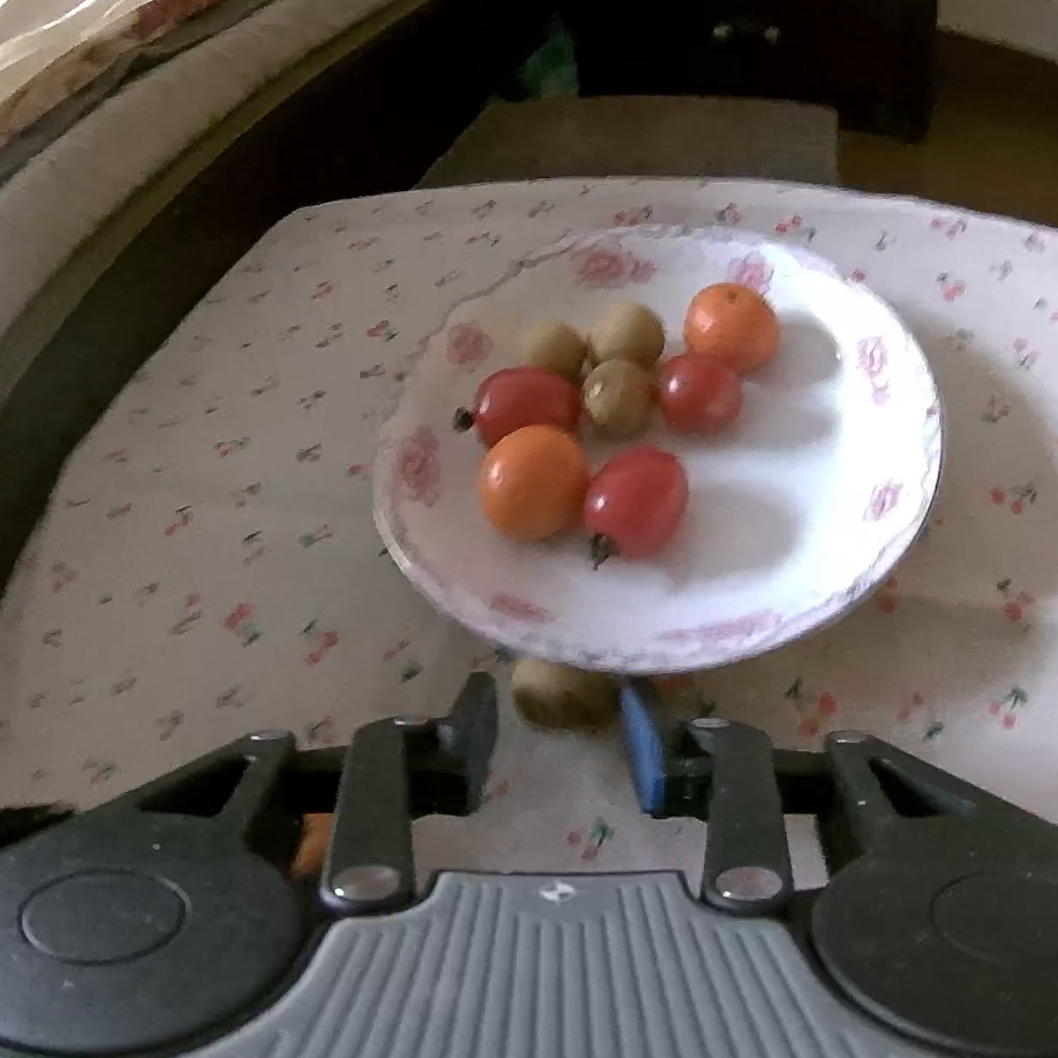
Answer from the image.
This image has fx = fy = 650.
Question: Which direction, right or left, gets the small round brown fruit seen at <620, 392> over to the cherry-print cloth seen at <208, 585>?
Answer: left

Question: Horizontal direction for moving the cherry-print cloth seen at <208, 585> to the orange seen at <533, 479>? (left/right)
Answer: right

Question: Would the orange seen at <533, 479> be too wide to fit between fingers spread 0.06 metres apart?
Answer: no

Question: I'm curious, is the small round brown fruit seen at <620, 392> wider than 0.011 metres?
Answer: yes

